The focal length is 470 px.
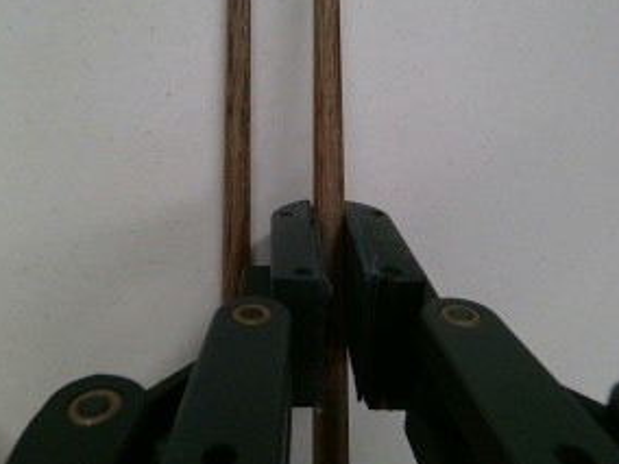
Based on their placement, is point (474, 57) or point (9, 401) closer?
point (9, 401)

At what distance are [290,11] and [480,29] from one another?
2.28 inches

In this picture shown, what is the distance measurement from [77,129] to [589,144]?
0.146 metres

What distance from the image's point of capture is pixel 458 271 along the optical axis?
0.432ft

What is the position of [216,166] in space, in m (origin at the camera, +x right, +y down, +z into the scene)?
(-0.022, -0.015, 0.110)

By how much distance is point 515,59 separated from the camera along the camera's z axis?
0.471 feet

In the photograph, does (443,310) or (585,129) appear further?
(585,129)

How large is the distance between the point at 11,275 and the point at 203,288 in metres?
0.040

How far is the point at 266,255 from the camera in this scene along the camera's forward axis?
0.100 m

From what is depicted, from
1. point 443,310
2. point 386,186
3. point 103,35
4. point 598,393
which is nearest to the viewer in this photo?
point 443,310

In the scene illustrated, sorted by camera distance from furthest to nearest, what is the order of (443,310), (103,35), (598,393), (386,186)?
(598,393), (386,186), (103,35), (443,310)

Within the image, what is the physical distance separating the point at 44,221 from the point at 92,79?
3.3cm

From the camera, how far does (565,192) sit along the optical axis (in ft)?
0.482

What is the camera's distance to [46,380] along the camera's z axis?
0.094 m

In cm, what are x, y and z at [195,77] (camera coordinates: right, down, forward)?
(-2.7, -3.6, 11.0)

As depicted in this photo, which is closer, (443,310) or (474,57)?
(443,310)

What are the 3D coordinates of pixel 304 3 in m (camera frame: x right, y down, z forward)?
(-0.002, -0.058, 0.121)

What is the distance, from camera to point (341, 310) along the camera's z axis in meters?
0.092

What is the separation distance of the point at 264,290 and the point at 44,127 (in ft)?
0.196

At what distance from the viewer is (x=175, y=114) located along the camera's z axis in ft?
0.353

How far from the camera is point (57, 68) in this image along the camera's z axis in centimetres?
9.9

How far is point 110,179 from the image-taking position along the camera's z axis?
101mm
